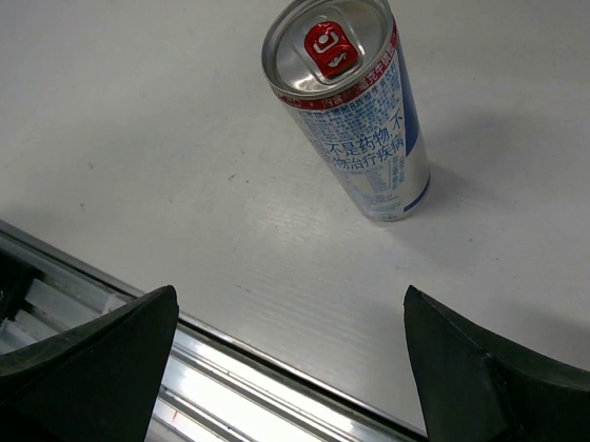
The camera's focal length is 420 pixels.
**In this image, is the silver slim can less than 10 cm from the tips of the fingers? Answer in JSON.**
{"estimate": true}

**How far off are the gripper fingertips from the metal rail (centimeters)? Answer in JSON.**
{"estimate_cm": 13.8}

